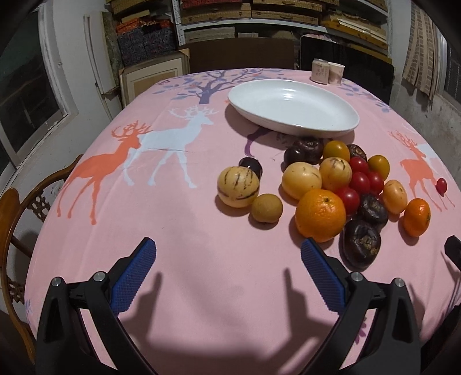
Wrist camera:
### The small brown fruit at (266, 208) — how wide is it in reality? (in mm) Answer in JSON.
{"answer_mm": 29}

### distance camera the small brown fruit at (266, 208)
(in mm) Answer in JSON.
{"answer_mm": 152}

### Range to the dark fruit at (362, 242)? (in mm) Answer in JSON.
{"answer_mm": 118}

